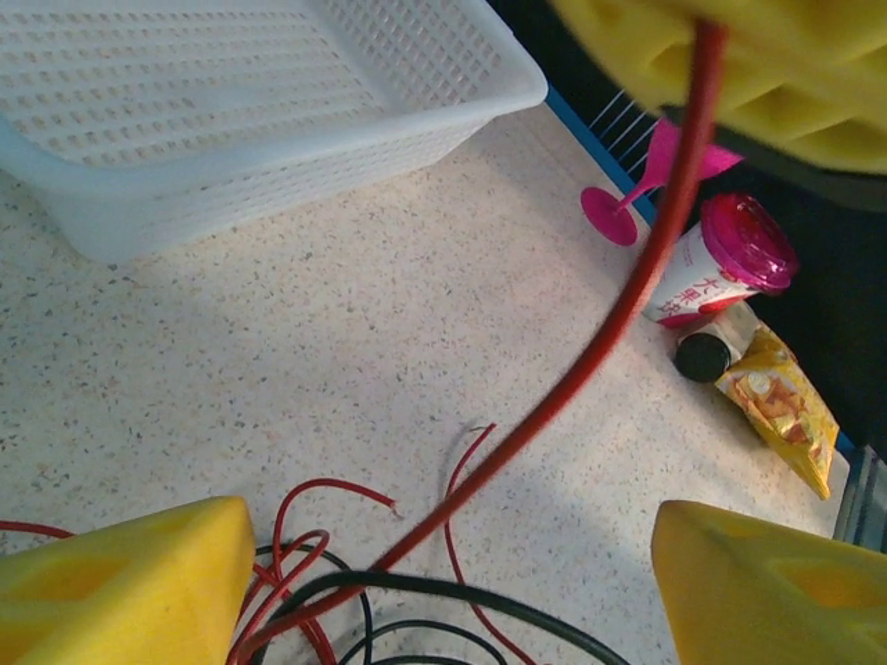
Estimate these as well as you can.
> If the gripper were to line up with the pink-lidded cup, would it shift left or right?
right
> How far is the white basket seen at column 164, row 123 from the end of the gripper fingers (mm)? Leave out the unit.
333
> Tell me whether the jaws would still fall short of the pink-lidded cup once pushed 700 mm along their axis. (yes/no)
No
